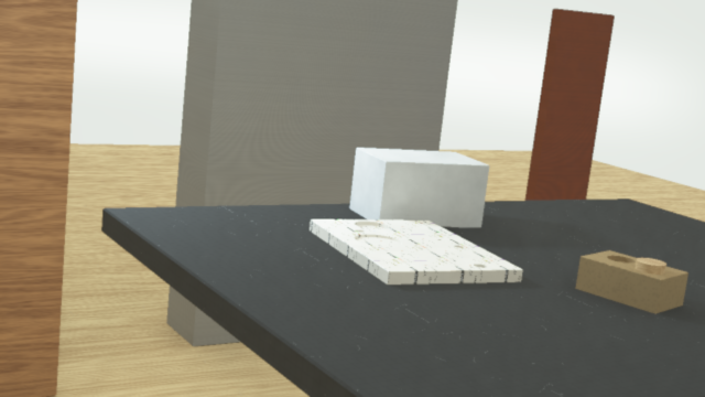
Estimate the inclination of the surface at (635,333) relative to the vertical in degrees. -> 90 deg
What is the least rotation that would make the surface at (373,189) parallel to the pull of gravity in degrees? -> 0 deg
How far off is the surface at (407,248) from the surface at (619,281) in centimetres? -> 22 cm
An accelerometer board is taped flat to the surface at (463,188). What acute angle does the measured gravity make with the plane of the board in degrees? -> 0 deg
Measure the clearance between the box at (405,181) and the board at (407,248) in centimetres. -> 2 cm
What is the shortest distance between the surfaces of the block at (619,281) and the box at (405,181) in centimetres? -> 23 cm
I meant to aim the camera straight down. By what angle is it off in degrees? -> 79 deg
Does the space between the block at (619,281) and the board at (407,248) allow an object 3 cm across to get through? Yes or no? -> yes
